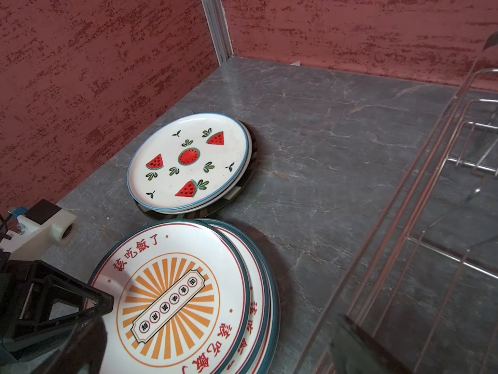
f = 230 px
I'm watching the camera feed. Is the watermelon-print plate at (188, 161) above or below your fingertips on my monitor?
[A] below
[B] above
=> [B] above
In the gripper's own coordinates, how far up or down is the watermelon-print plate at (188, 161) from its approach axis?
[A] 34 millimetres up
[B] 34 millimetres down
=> [B] 34 millimetres down
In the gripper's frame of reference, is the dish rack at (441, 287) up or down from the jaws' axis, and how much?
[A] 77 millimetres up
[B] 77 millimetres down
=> [B] 77 millimetres down
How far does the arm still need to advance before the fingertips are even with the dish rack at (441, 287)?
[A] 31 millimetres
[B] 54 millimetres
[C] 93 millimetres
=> [C] 93 millimetres
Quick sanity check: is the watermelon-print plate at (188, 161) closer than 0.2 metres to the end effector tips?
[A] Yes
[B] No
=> [B] No
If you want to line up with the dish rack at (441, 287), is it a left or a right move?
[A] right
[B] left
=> [A] right
